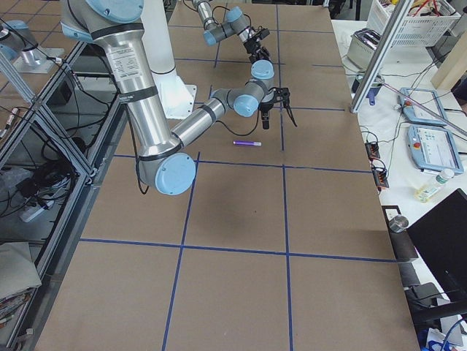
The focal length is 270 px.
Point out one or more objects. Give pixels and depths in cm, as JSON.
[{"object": "purple highlighter pen", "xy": [236, 142], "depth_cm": 131.5}, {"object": "orange terminal block strip", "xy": [379, 175], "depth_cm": 129.5}, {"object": "aluminium side frame", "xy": [58, 137], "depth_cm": 174.9}, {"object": "small clear bottle", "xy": [425, 191], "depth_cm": 120.7}, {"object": "aluminium frame post", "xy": [381, 58], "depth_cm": 116.9}, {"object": "black monitor", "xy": [440, 236], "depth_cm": 85.7}]
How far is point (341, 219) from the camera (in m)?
1.09
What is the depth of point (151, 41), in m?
1.15
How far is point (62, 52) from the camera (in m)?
1.79
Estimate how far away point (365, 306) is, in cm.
90.7
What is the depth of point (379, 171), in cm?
130.6
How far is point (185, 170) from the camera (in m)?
0.71
